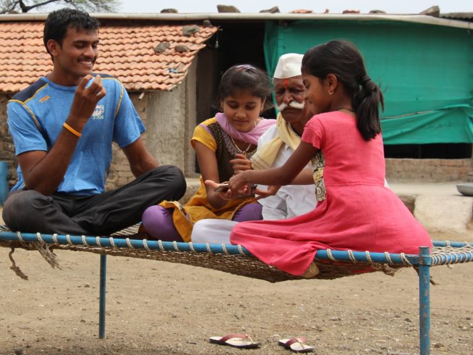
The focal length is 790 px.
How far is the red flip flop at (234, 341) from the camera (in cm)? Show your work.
Opposite edges: (209, 342), (259, 342)
Physical size parallel to the image plane ≈ 28.0 cm
Size in the image = 259 - 209 = 50 px
Distance = focal length * physical size / size in the image = 790 * 28.0 / 50 = 442.4 cm
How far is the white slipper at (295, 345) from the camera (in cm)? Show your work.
Opposite edges: (278, 344), (312, 346)
Physical size parallel to the image plane ≈ 18.7 cm
Size in the image = sqrt((312 - 278)^2 + (346 - 344)^2) = 34 px
Distance = focal length * physical size / size in the image = 790 * 18.7 / 34 = 434.5 cm
